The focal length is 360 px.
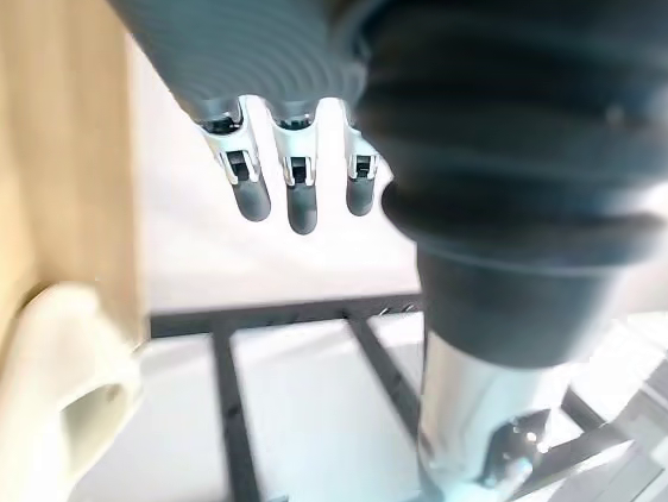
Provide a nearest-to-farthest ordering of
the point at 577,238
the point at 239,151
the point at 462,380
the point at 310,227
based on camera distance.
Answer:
the point at 577,238 → the point at 462,380 → the point at 239,151 → the point at 310,227

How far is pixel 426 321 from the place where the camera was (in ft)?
0.215

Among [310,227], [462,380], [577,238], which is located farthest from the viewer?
[310,227]

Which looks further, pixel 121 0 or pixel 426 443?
pixel 426 443

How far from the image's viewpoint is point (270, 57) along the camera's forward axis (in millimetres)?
65

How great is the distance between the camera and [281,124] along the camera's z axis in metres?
0.114

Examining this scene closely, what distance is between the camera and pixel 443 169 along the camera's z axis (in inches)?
1.92

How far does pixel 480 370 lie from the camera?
0.061 metres

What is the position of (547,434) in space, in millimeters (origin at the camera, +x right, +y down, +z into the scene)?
(39, 34, 64)

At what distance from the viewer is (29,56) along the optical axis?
219 millimetres

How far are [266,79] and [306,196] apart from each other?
0.307 feet

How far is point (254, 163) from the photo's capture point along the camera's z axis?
0.143 metres

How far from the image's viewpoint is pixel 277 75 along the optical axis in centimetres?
6.8

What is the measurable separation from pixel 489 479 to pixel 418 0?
0.081 m

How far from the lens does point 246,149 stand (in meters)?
0.132

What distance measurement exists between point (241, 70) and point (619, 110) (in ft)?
0.199

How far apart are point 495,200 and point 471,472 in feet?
0.187

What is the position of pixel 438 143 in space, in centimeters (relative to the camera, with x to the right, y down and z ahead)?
(1.4, -1.4, 4.8)

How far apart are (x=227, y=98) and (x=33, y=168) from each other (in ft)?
0.805

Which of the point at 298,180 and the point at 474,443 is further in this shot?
the point at 298,180

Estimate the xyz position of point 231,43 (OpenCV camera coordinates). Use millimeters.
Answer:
(-18, -35, 63)
